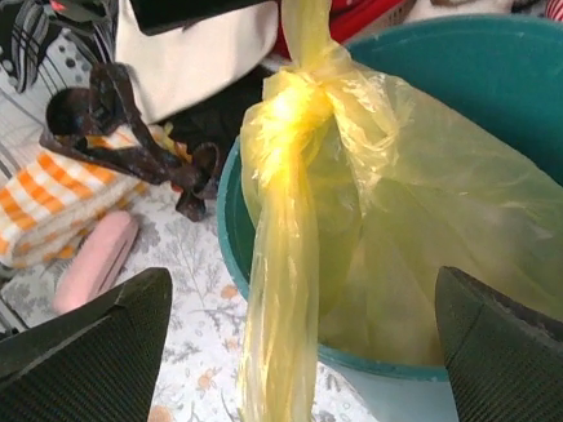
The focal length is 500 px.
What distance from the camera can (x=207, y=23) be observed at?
698mm

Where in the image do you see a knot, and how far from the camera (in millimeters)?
(300, 103), 201 millimeters

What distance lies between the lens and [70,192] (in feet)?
2.328

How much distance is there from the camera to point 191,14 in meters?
0.178

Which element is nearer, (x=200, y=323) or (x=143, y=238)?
(x=200, y=323)

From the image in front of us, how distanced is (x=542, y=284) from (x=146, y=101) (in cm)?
65.0

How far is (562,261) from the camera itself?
23.7cm

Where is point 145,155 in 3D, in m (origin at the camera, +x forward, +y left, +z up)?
(0.715, 0.191, 0.078)

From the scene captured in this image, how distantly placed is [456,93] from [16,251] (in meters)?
0.590

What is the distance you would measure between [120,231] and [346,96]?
22.21 inches

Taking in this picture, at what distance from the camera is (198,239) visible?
0.677m

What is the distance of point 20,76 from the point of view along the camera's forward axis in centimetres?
75.2

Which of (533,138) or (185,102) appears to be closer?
(533,138)

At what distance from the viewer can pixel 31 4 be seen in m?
0.724

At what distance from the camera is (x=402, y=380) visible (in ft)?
0.675

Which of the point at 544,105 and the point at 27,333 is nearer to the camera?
the point at 27,333

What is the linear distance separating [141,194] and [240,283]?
55.8 centimetres

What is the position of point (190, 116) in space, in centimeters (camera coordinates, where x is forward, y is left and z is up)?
(72.8, 13.0, 13.6)
